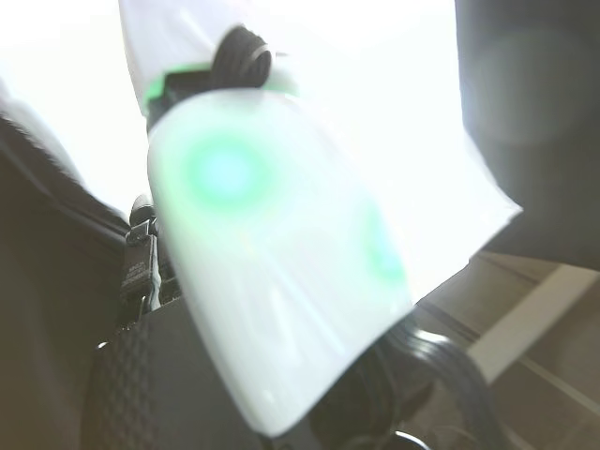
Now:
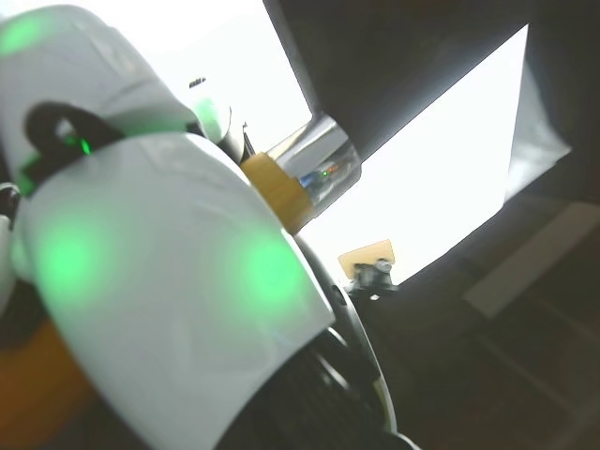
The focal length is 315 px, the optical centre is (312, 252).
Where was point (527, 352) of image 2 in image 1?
[529, 431]
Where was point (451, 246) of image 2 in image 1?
[422, 297]
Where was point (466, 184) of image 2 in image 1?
[430, 236]
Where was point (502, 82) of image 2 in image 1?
[451, 149]
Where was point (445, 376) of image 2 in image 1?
out of view
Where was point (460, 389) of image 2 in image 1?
out of view
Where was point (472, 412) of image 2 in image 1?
out of view
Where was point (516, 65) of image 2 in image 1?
[462, 135]
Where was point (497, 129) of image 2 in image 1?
[454, 189]
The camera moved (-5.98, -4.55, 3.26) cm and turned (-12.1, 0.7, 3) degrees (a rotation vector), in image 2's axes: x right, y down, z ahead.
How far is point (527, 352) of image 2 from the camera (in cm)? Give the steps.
Match in image 1: (529, 431)
Lens distortion: too large to triangulate
Depth by eye ≈ 172.6 cm
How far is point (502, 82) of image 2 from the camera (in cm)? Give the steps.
Match in image 1: (451, 149)
Lens distortion: too large to triangulate
Depth by eye ≈ 44.6 cm
